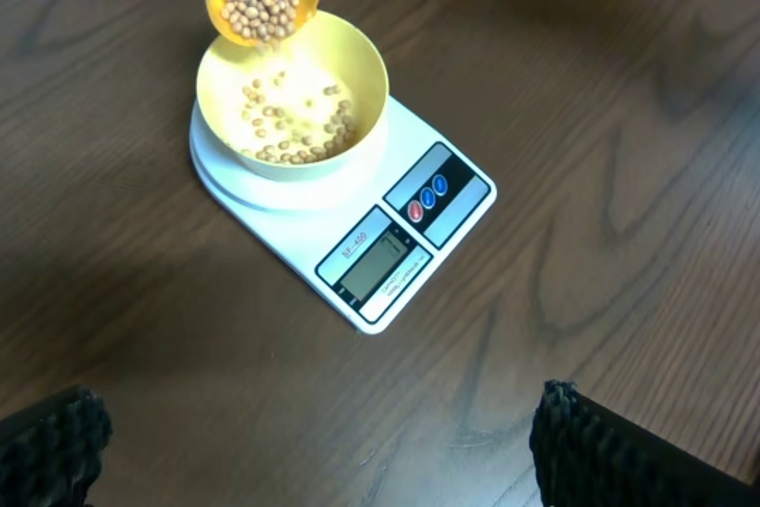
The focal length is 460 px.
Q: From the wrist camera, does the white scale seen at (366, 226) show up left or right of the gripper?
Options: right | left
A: right
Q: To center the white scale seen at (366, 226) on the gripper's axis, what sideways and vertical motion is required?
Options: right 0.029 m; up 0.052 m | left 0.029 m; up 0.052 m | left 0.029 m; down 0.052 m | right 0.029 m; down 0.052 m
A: right 0.029 m; down 0.052 m
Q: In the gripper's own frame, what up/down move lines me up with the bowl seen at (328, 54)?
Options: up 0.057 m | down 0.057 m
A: up 0.057 m
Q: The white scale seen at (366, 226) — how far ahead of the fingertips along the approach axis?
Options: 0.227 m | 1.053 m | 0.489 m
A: 0.227 m
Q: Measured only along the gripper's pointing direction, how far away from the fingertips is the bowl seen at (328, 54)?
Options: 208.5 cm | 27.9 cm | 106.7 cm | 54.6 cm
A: 27.9 cm
